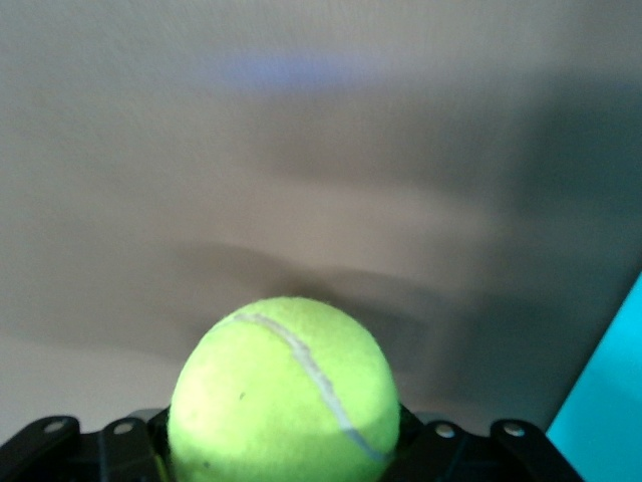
(1) I need to know which of the surface at (0, 269) and the tennis ball at (283, 397) is farther from the camera. Reply in plain English.
Solution: Farther: the surface at (0, 269)
(2) I need to know which of the blue bin at (614, 402) and the surface at (424, 107) is farther from the camera. Reply in plain English.
Solution: Farther: the blue bin at (614, 402)
(3) I need to know which of the surface at (175, 325) and the surface at (603, 133) is farther from the camera. Reply in plain English.
Solution: Farther: the surface at (175, 325)
(4) I need to know which of the surface at (607, 291) and the surface at (297, 376) is farther from the camera. Reply in plain English.
Solution: Farther: the surface at (607, 291)
(5) Is the surface at (443, 322) at less than 6.2 centimeters from the camera?
Solution: no
(6) I'm wondering how far the surface at (175, 325) is from the blue bin at (614, 402). (in cm) Reply in plain English.
Solution: Somewhere around 16.6 centimeters.
